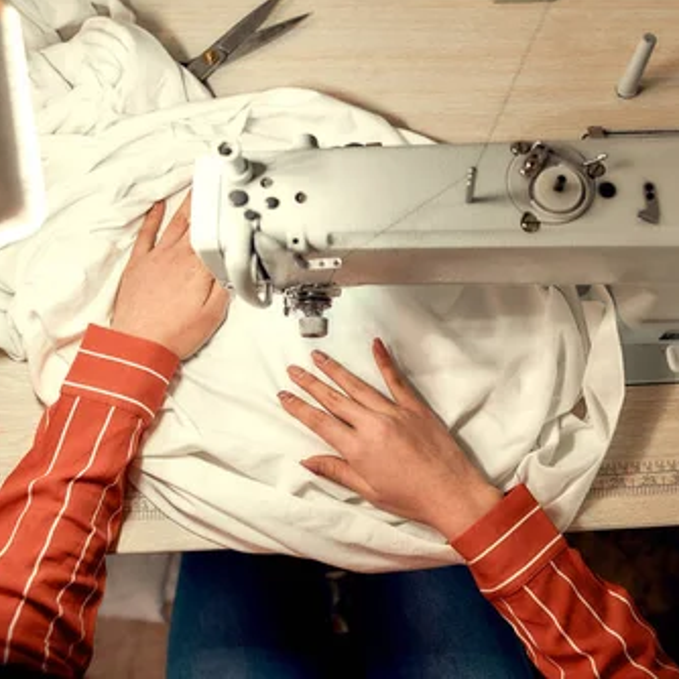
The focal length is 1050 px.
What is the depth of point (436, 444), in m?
0.752
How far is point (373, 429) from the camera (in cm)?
74.6
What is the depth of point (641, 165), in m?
0.638
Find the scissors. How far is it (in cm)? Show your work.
Position in the image: (242, 39)
Opposite edges: (192, 72), (307, 13)
Size in pixels = √((307 − 192)² + (72 − 13)²) = 129 px
Real size ≈ 11.0 cm
Distance from the camera = focal length × real size ÷ size in pixels = 1050 × 11.0 ÷ 129 = 89.5 cm
